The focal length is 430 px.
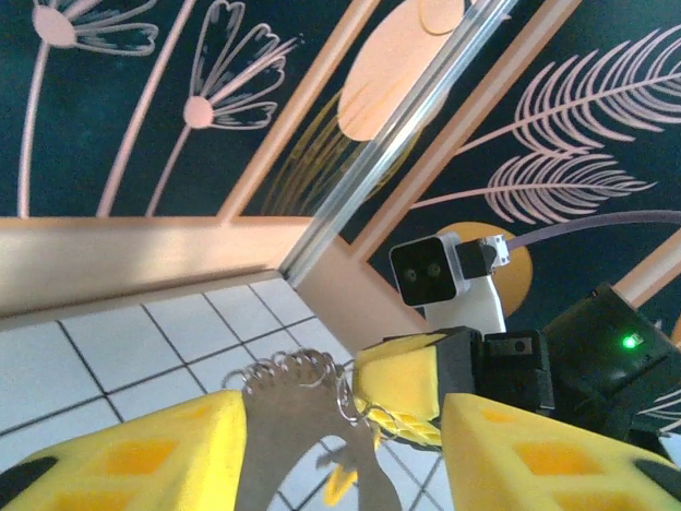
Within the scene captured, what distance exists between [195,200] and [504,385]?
1.350ft

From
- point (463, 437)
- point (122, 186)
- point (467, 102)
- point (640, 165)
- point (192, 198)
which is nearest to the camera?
point (463, 437)

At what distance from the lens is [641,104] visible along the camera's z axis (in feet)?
1.932

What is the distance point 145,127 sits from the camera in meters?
0.389

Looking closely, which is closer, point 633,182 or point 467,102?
point 633,182

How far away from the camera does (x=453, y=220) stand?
722 mm

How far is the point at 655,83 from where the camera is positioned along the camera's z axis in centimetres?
58.0

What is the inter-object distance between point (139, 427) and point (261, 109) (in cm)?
45.7

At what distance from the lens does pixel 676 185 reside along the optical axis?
0.579 metres

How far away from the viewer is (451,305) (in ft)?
0.907

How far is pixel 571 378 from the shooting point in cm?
27.6

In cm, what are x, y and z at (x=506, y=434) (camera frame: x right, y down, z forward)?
(2.8, 3.0, 7.2)

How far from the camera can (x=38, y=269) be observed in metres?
0.415

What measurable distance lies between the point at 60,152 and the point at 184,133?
0.116m

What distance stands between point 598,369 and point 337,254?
0.585 m

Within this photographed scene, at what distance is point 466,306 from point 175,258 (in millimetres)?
423

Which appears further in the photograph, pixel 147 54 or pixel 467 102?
pixel 467 102

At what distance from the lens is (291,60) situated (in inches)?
18.20

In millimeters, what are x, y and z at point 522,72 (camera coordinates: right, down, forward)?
(276, -278, 653)

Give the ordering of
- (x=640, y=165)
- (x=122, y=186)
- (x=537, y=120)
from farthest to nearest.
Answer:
(x=537, y=120) → (x=640, y=165) → (x=122, y=186)

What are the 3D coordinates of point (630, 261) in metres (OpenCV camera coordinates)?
(0.412, 0.009, 0.611)

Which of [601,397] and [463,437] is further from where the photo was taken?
[601,397]

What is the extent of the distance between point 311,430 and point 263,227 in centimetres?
52.4
